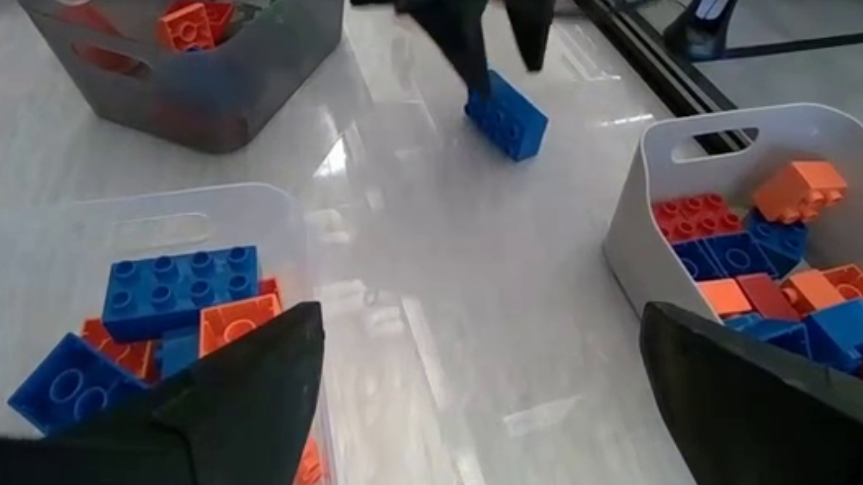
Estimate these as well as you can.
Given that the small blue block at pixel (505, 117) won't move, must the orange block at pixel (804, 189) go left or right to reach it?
left
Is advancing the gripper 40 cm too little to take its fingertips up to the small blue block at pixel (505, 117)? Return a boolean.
False
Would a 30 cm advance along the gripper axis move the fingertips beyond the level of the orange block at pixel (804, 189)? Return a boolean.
True
